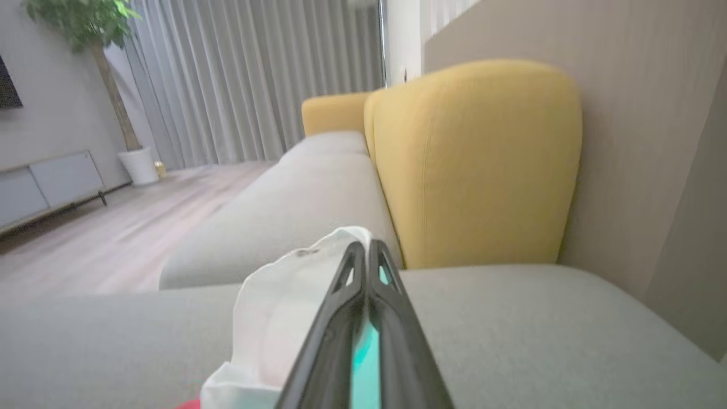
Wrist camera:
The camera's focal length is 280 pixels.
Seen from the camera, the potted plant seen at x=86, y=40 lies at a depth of 97.9 inches.
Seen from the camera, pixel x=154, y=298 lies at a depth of 17.9 inches.
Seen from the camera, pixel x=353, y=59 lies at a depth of 131.7 inches.
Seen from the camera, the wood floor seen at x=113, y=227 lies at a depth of 74.0 inches.
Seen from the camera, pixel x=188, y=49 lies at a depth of 126.9 inches.
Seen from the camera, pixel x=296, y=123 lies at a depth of 141.8 inches.
